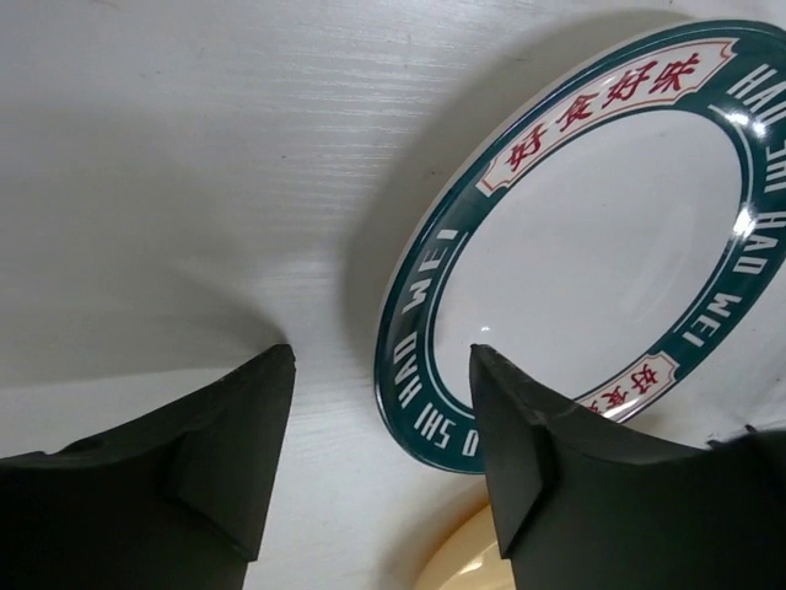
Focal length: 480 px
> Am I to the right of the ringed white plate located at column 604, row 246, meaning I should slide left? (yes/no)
No.
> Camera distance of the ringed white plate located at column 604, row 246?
Relative to the camera, the ringed white plate located at column 604, row 246 sits at a depth of 17.0cm.
